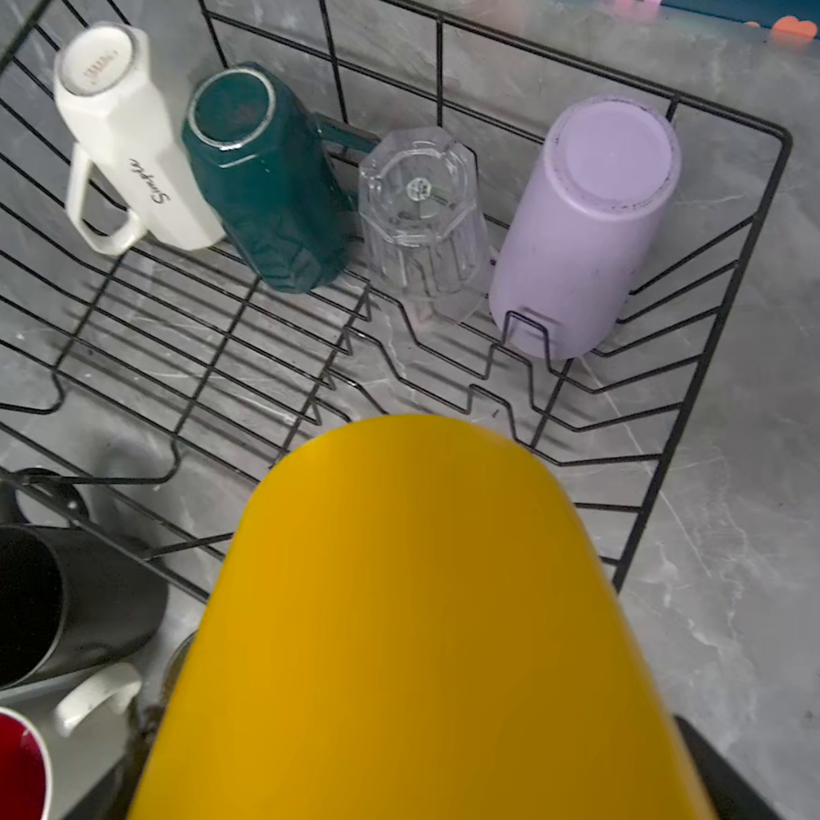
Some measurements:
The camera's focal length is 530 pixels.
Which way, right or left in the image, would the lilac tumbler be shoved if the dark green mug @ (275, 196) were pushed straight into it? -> right
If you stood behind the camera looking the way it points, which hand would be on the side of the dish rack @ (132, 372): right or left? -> left
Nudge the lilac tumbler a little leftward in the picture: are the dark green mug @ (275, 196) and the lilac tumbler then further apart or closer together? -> closer together
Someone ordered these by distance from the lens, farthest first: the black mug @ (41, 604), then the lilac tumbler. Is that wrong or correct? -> correct
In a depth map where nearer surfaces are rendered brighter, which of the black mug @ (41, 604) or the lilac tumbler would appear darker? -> the black mug
